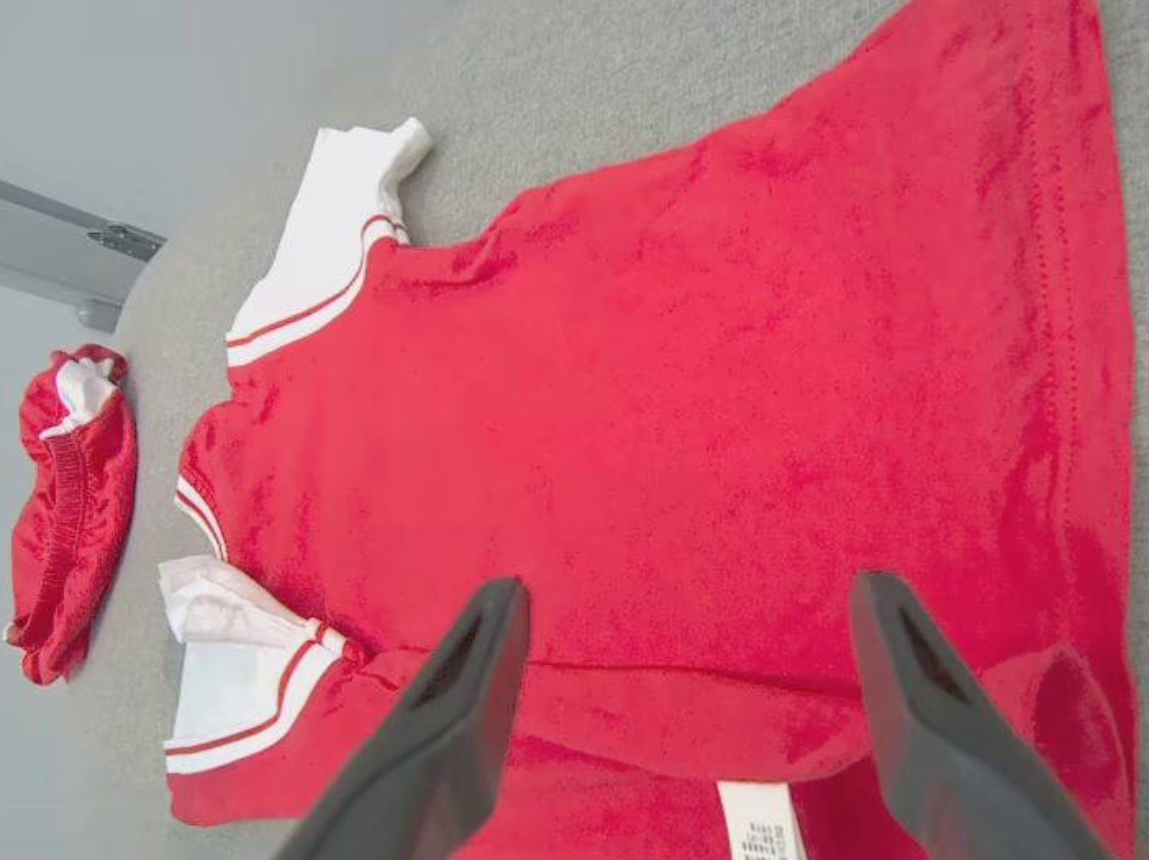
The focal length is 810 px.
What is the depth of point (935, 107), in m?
0.195
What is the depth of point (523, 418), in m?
0.287
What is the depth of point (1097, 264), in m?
0.178
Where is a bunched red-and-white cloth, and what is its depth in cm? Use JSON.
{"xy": [74, 516], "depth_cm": 54.2}
